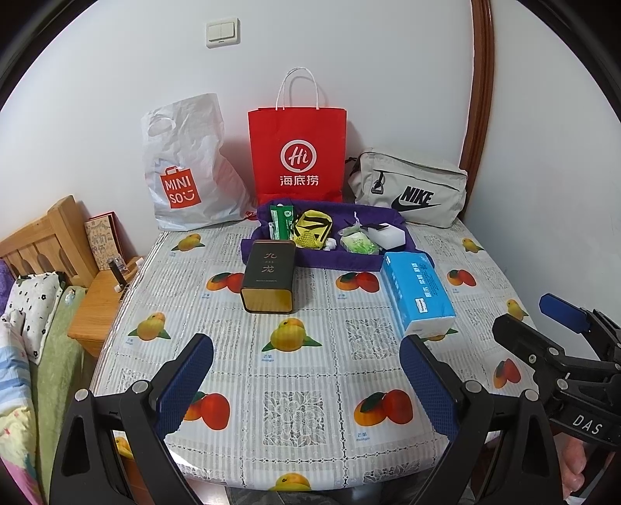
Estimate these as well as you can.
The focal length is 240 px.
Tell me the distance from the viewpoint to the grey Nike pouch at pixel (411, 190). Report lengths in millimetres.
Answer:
Around 563 millimeters
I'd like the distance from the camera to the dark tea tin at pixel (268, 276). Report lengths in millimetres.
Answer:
Around 365 millimeters
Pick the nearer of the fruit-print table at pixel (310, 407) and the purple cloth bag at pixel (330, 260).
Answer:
The fruit-print table
